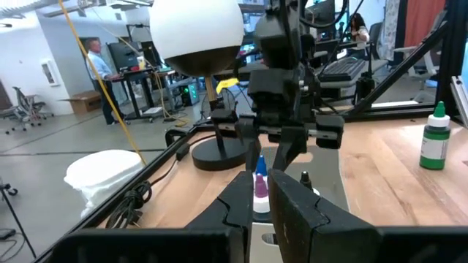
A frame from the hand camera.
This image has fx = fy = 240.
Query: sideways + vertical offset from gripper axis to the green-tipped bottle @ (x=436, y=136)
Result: It's 32.9 cm to the right and 8.4 cm down in the gripper's frame.
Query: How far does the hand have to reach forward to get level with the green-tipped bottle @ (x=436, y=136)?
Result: The green-tipped bottle @ (x=436, y=136) is 27.8 cm ahead.
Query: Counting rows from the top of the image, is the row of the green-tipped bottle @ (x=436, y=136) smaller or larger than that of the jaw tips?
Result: The row number is smaller for the green-tipped bottle @ (x=436, y=136).
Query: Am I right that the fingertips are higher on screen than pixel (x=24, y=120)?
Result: No.
